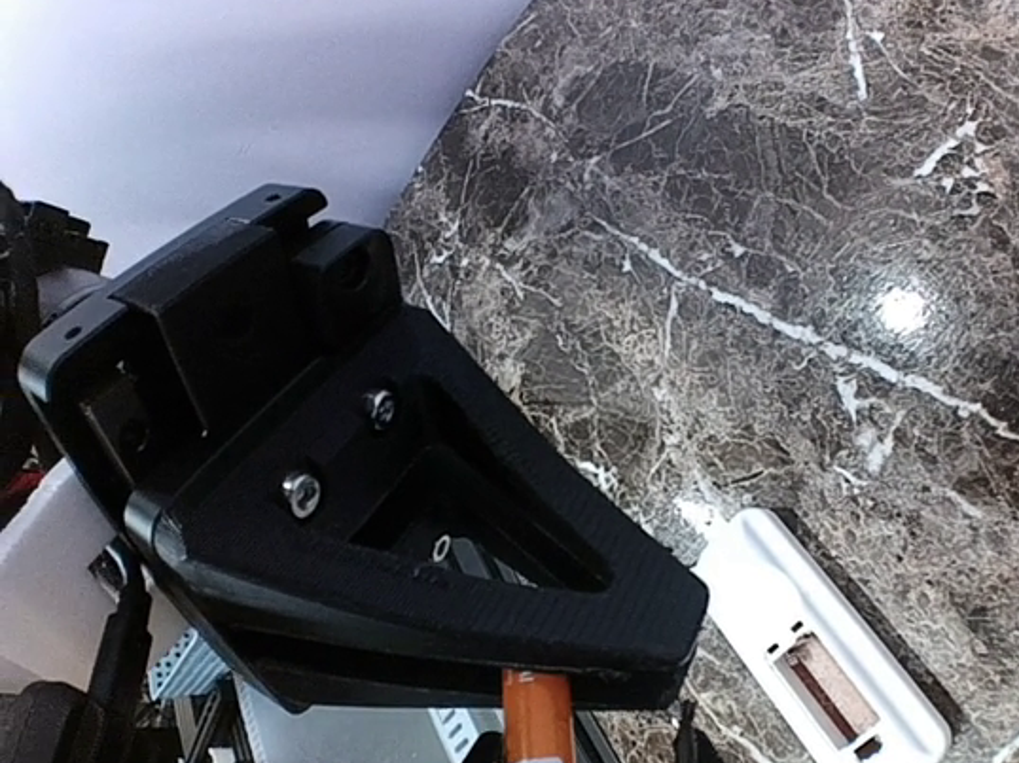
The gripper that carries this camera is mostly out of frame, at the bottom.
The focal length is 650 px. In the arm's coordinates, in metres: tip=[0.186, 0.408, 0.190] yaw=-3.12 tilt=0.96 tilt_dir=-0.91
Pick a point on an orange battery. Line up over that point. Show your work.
Orange battery: at (540, 745)
Spot straight below the gripper: (590, 758)
Offset right in the picture ≈ 0.003 m
Offset up in the picture ≈ 0.005 m
Picture right, in the arm's axes = (cos(yaw), sin(yaw)) = (cos(-3.12), sin(-3.12)) = (-1.000, -0.022)
Picture up, in the arm's axes = (-sin(yaw), cos(yaw)) = (0.022, -1.000)
Move = offset right × picture right + offset up × picture up = 0.003 × (-1.000, -0.022) + 0.005 × (0.022, -1.000) = (-0.003, -0.005) m
Goal = tip + move = (0.186, 0.408) + (-0.003, -0.005) = (0.183, 0.403) m
Length of the move = √((-0.003)² + (-0.005)²) = 0.006 m
Lined up before the move (within 0.02 m)? 0.006 < 0.02, so yes
